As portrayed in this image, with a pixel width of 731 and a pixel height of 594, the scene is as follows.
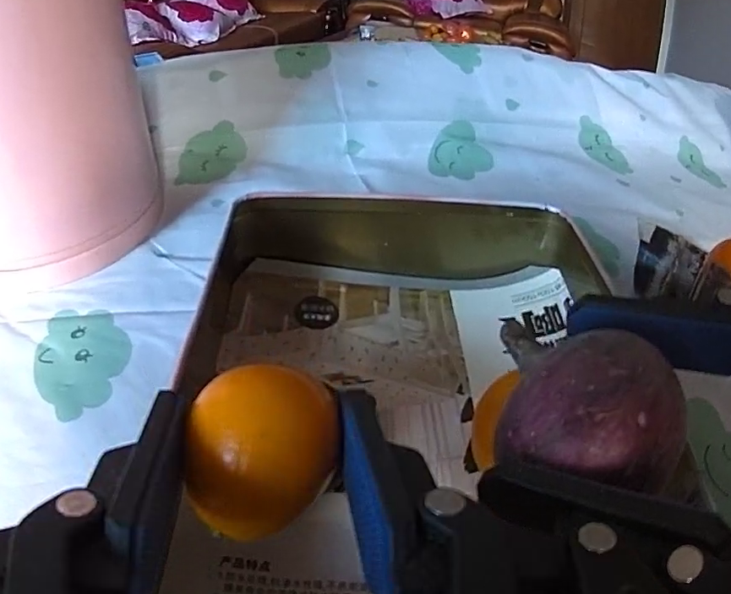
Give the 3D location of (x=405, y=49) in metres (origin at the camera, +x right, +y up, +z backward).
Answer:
(0.039, 0.197, -0.384)

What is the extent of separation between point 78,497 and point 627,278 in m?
0.27

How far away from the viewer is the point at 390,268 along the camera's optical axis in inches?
9.46

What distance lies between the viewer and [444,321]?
225 millimetres

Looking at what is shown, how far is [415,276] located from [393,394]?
70 mm

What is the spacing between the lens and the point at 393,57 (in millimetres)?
379

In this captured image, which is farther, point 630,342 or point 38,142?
point 38,142

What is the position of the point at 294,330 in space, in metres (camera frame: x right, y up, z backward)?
(-0.029, -0.014, -0.213)

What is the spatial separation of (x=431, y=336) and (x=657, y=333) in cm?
10.8

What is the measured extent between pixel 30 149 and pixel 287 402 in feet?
0.60

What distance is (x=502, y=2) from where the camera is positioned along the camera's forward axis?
10.302 ft

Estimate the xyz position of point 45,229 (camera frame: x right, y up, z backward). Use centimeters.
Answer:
(-15.2, 3.2, -21.2)

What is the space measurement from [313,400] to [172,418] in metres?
0.03

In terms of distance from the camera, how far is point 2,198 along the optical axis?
19.4 cm

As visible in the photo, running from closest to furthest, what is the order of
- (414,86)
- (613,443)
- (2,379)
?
(613,443) → (2,379) → (414,86)

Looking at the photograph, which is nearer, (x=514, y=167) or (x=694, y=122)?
(x=514, y=167)

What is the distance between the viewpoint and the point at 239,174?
31.9cm

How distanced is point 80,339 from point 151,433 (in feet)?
0.44

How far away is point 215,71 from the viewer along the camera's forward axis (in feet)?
1.13

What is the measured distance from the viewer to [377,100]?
36.4 cm

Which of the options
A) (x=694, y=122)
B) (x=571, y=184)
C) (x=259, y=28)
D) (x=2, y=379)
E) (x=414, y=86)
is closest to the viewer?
(x=2, y=379)

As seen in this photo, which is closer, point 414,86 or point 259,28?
point 414,86

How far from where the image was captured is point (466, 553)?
7.0 centimetres
